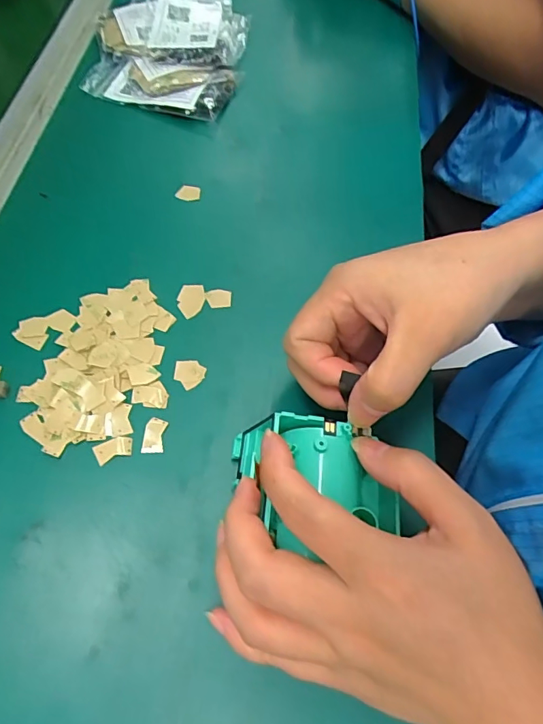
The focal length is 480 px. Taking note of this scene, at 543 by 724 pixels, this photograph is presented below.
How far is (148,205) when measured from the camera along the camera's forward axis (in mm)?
464

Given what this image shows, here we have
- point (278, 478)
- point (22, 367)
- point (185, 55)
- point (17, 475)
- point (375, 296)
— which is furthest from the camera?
point (185, 55)

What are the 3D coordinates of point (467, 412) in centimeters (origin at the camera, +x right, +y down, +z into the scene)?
(15.8, 4.1, 38.5)

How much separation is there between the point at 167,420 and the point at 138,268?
29.2cm

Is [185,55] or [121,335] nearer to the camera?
[121,335]

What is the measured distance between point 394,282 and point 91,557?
19.8cm

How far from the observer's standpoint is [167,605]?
22.7 cm

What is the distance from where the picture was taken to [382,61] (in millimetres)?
472

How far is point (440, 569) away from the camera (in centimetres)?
18.2

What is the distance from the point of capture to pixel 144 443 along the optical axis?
0.264 m

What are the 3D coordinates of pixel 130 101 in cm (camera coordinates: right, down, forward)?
(-11.6, -21.5, 39.4)

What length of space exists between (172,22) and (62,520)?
43.3cm

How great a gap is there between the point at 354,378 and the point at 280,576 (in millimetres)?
97

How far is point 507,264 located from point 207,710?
24.5 cm

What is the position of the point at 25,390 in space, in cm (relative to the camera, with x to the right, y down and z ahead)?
(-14.0, 1.7, 27.2)

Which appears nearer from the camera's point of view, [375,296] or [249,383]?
[375,296]

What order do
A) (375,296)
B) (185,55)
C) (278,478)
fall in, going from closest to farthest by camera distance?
1. (278,478)
2. (375,296)
3. (185,55)

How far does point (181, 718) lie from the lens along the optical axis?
8.14 inches

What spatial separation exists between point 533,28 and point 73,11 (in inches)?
15.96

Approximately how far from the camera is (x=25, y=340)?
11.34 inches

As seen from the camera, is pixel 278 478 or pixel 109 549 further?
pixel 109 549

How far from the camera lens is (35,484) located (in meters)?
0.249

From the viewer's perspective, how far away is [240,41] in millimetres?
437
